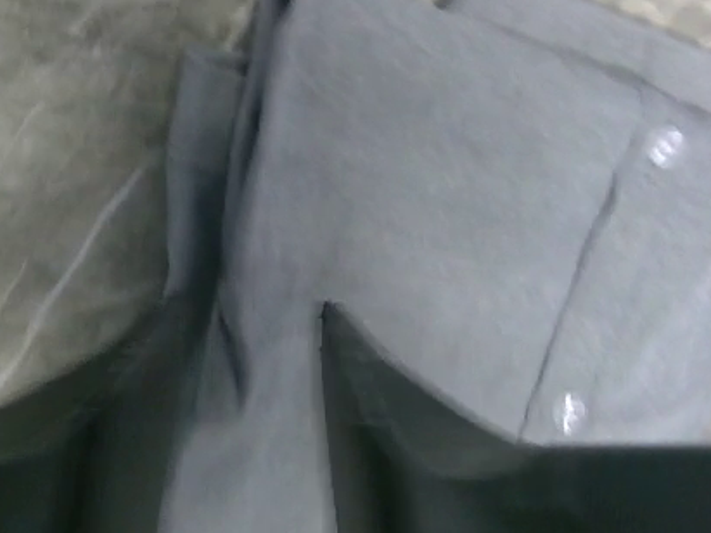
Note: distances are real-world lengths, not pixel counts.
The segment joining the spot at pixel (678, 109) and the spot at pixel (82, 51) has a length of 18 centimeters.
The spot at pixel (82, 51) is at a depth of 14 centimeters.
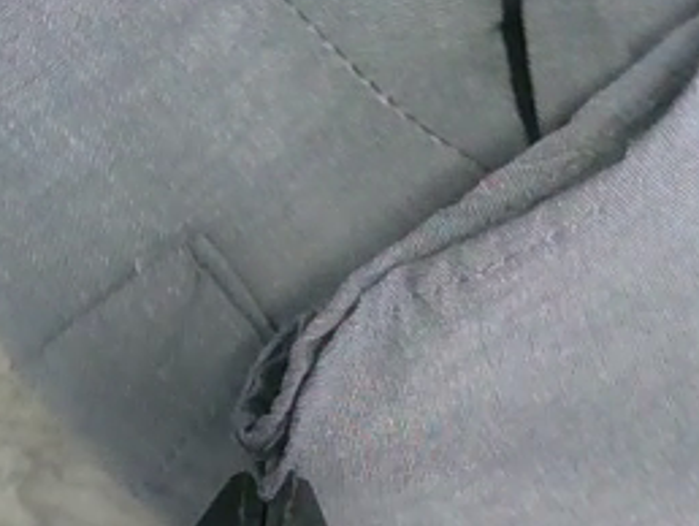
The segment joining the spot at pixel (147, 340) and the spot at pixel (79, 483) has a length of 3 centimeters.
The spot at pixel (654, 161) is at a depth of 15 centimeters.
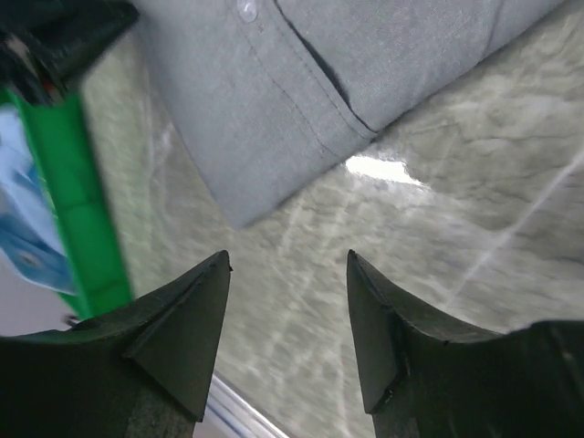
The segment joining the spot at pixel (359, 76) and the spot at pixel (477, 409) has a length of 14 centimeters.
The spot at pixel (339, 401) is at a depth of 27 centimeters.
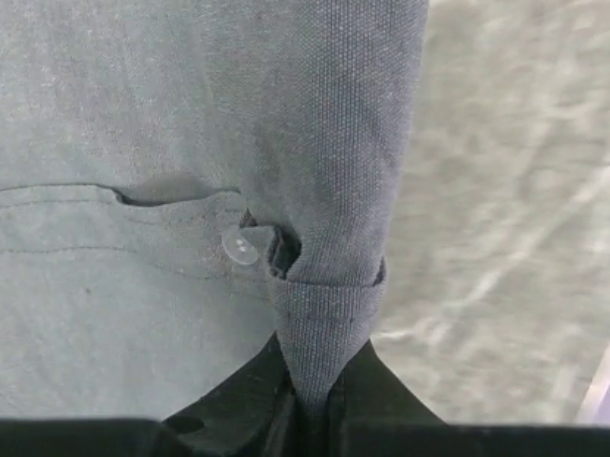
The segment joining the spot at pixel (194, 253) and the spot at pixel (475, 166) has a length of 18 centimeters.
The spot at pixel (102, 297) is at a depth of 23 centimeters.
